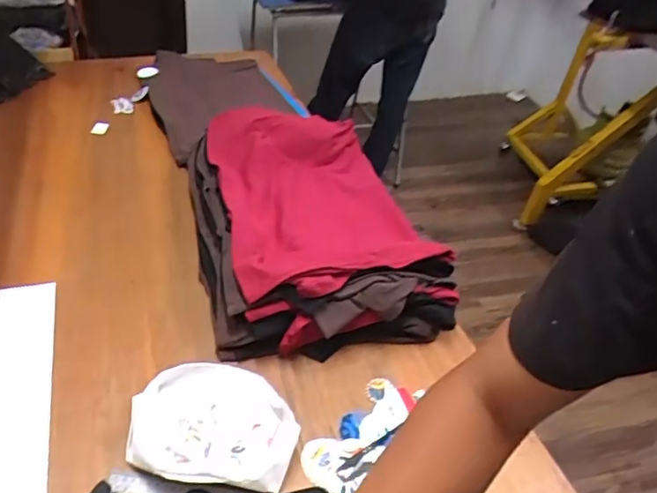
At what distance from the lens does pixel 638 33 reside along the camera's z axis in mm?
2163

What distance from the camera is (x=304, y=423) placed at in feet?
2.380

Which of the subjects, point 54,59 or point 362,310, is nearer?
point 362,310

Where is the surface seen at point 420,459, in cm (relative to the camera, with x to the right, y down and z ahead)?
(6.6, 15.8, 42.8)

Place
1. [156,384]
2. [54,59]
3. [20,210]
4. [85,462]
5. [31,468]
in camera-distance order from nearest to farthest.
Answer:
[85,462] < [156,384] < [31,468] < [20,210] < [54,59]

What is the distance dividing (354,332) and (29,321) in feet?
1.667

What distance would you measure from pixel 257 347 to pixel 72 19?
4.145 ft

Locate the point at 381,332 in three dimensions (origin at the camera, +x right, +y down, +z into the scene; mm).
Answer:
(76, 128, 841)

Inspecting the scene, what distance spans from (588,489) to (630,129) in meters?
1.562

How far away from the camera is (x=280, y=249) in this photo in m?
0.816

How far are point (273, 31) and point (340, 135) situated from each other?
1.441 metres

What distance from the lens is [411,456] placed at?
431mm

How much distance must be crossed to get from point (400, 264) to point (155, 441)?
413 mm

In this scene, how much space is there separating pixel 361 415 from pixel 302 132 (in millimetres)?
561

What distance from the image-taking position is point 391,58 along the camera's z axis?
230.5 cm

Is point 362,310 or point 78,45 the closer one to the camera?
point 362,310

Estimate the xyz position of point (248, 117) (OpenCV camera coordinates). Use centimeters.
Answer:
(-15.7, -25.2, 106.3)

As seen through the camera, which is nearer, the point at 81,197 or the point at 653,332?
the point at 653,332

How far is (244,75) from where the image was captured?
165.7 cm

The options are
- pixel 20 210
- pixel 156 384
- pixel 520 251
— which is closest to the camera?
pixel 156 384

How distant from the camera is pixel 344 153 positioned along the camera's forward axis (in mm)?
1134

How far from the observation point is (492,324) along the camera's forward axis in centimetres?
213.0

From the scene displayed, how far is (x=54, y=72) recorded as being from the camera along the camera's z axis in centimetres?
135.4
